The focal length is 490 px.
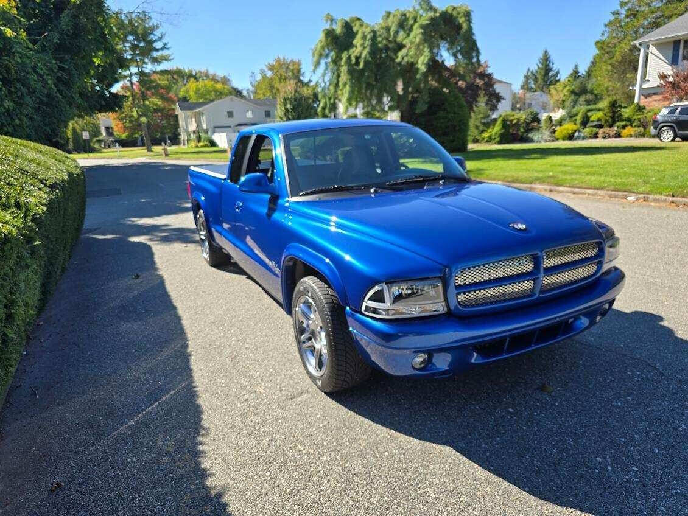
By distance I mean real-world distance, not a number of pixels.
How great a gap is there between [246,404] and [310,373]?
0.49 m

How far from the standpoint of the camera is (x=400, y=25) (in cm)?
2186

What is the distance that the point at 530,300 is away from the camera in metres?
2.91

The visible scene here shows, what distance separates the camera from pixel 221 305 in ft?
17.4

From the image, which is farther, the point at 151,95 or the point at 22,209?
the point at 151,95

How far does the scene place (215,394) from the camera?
3537 mm

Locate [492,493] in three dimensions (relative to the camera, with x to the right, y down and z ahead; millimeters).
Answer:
(750, 1185, 2484)

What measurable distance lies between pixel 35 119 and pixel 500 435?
19.4 m

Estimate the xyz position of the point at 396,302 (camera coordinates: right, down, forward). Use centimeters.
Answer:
(28, 24, 270)

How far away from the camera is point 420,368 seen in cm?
274

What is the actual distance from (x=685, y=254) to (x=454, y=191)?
13.9 ft

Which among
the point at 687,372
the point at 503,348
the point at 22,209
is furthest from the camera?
the point at 22,209

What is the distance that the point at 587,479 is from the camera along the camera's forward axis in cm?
252

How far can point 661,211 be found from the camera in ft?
27.9

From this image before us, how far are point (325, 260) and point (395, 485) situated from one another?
134 cm

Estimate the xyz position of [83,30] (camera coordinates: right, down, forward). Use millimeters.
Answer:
(-10563, -9207, 19969)

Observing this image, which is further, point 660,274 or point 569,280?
point 660,274

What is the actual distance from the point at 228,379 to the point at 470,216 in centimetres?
215

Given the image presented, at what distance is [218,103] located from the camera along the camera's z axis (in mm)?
67188

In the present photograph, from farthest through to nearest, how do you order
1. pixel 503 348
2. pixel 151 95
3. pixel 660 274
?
1. pixel 151 95
2. pixel 660 274
3. pixel 503 348

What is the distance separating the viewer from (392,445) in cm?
289

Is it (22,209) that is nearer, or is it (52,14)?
(22,209)

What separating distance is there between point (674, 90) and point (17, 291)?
112 feet
